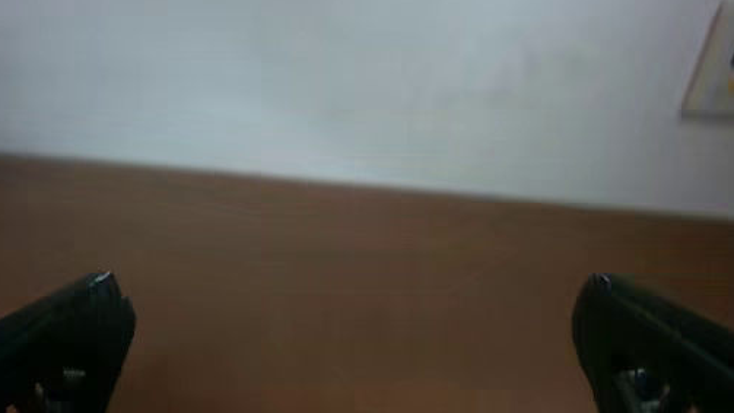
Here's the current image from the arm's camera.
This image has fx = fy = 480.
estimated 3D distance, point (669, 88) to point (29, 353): 26 in
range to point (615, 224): 24 in
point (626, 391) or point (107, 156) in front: Point (626, 391)
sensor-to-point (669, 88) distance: 22 in
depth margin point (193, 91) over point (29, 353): 22 in
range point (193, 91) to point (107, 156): 7 in
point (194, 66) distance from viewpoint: 24 in
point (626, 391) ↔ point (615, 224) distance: 23 in
